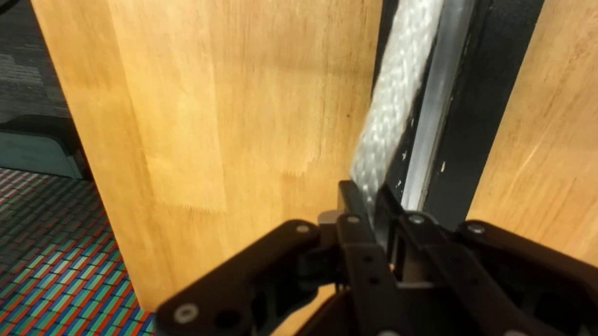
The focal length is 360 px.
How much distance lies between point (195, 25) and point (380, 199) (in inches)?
7.30

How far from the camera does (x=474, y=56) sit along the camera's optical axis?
0.551ft

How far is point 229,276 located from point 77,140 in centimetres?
138.5

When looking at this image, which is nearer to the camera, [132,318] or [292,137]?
[292,137]

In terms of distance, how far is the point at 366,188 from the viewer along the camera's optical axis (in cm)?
16.0

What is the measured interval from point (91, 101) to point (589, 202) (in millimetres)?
402

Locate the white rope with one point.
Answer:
(398,87)

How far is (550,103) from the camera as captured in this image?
0.224 metres

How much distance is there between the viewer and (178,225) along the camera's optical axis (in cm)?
37.6

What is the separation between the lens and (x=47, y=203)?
114.5 centimetres

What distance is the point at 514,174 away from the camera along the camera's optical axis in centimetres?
25.6

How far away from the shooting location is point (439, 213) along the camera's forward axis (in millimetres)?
222

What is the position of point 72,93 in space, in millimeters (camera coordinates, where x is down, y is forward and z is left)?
(-65, 311, 196)

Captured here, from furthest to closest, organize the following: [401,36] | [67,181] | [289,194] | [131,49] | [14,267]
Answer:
[67,181]
[14,267]
[289,194]
[131,49]
[401,36]

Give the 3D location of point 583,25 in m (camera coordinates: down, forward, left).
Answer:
(-0.080, 0.198, -0.158)

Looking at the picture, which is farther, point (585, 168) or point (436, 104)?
point (585, 168)

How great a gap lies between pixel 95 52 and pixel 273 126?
15.1 centimetres

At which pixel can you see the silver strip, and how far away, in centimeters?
(441, 92), 18.2 centimeters

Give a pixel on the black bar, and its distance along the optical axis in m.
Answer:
[489, 83], 0.173 m

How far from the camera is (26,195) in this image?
117.8 centimetres
